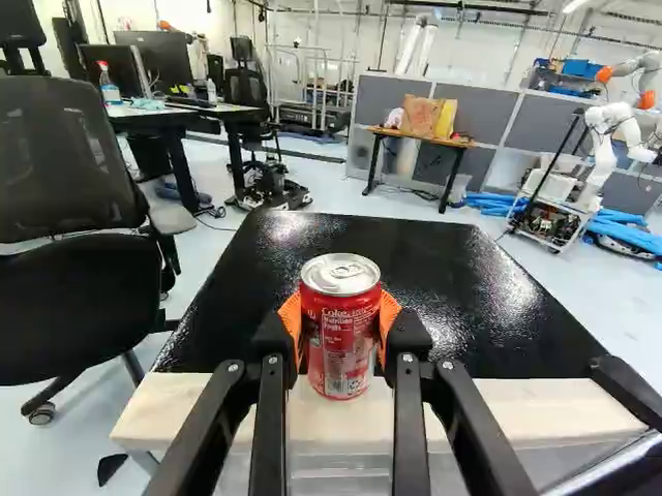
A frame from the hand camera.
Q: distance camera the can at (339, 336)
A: Around 15.8 cm.
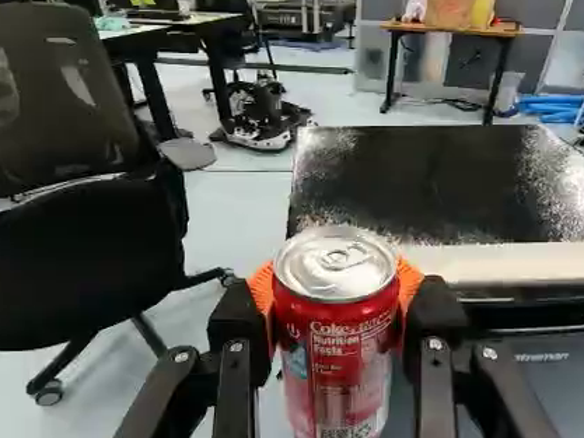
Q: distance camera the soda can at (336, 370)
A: Around 15.0 cm.
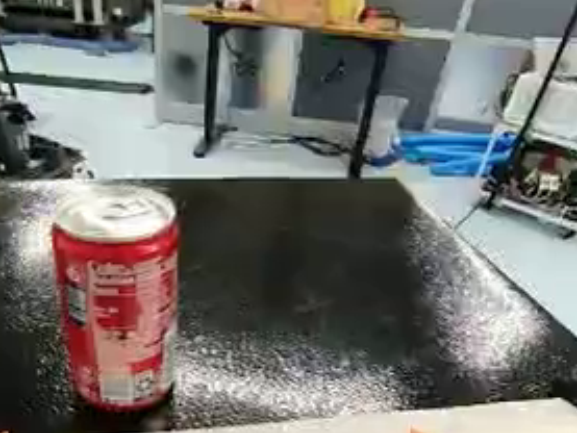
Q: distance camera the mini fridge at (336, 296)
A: Around 37.4 cm.
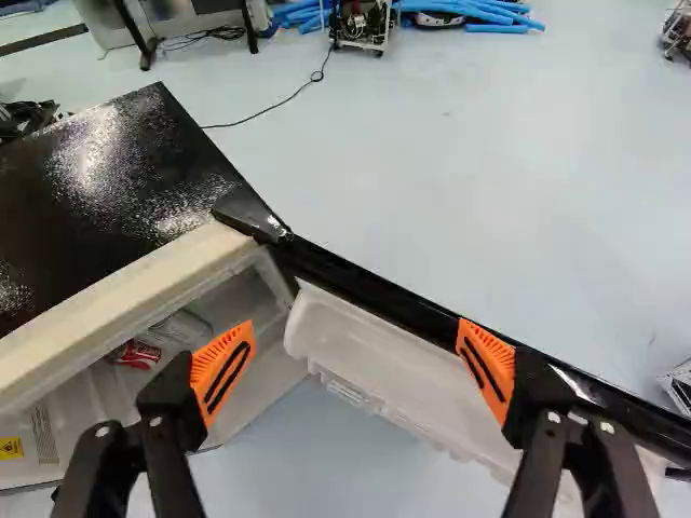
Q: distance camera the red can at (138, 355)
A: Around 53.5 cm.
